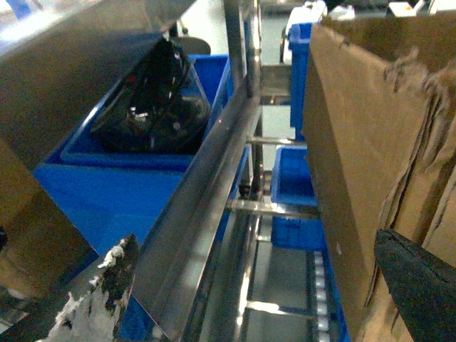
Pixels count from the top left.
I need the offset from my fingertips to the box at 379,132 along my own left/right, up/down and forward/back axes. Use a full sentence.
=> To land the fingertips on the box at 379,132, translate the gripper 3.3 in to the right, 0.1 in up and 3.8 in forward.
